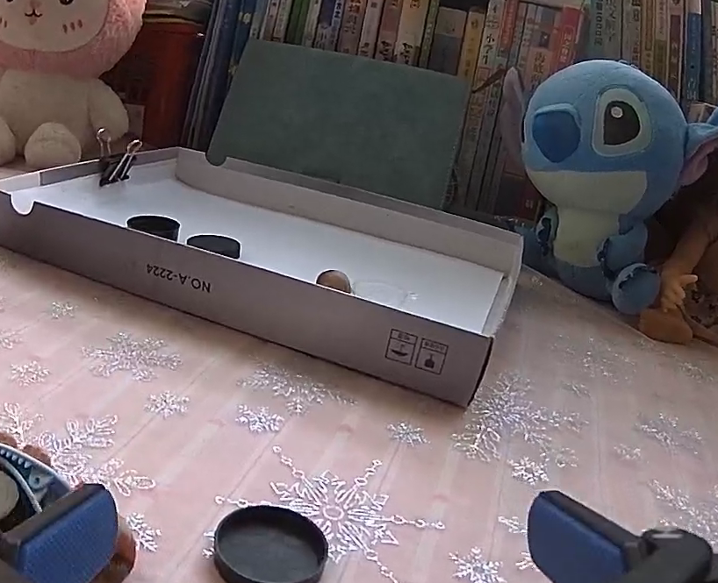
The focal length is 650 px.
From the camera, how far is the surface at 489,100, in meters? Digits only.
0.599

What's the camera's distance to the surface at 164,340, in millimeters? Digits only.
289

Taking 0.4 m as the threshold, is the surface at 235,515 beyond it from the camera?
Nope

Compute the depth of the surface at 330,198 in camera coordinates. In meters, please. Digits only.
0.512

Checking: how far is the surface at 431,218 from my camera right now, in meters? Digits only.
0.495

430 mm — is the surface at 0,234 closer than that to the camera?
Yep

